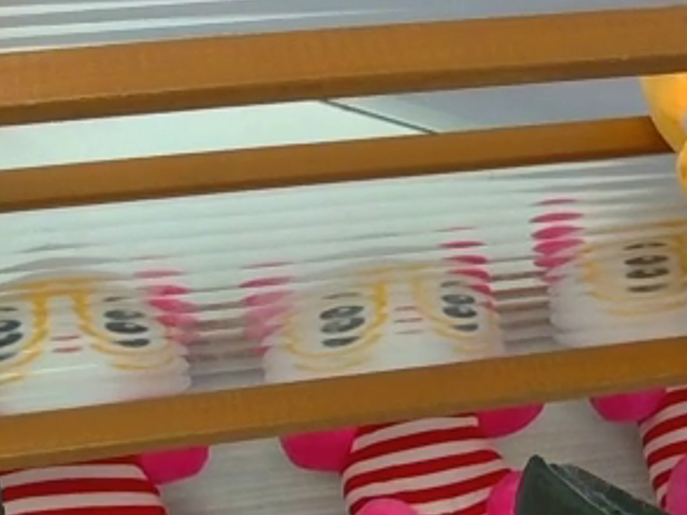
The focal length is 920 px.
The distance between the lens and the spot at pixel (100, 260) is 439 millimeters.
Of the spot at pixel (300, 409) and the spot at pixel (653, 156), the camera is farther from the spot at pixel (653, 156).
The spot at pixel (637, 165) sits 490 millimeters from the camera.
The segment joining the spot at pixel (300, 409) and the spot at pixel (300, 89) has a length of 133 millimeters.
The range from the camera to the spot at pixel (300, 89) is 265 millimeters.
